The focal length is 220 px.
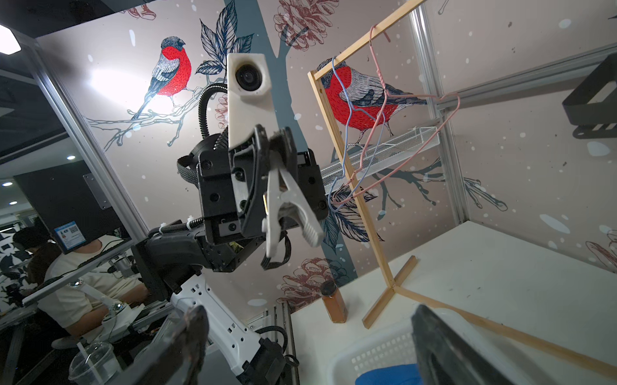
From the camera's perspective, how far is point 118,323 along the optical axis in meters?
1.076

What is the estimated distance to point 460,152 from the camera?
771mm

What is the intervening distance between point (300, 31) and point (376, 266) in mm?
791

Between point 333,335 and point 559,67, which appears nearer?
point 559,67

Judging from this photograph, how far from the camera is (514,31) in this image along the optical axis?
501 millimetres

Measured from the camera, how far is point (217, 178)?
0.561 ft

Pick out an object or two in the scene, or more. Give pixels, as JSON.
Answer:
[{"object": "blue hanger", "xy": [349, 102]}, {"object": "pink hanger", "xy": [385, 91]}]

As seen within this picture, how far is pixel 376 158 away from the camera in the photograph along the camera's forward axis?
0.721 metres

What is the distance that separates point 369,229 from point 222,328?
404mm

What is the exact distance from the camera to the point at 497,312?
48.2 centimetres

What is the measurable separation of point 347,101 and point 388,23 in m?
0.359

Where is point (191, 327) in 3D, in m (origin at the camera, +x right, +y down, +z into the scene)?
(-0.043, 0.047, 0.082)

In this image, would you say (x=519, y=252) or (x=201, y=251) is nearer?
(x=201, y=251)

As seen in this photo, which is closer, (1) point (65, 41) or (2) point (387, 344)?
(2) point (387, 344)

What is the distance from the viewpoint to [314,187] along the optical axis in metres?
0.195

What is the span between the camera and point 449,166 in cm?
78.8

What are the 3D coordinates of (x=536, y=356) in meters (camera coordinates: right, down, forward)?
(0.406, 0.273, 0.392)

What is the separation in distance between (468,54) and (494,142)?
0.251 metres
